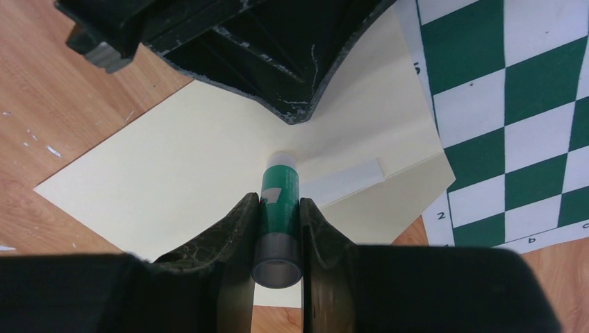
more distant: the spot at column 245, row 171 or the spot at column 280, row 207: The spot at column 245, row 171
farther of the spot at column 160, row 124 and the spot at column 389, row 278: The spot at column 160, row 124
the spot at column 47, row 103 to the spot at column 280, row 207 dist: 13 cm
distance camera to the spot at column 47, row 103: 15 cm
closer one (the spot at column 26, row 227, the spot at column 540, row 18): The spot at column 540, row 18
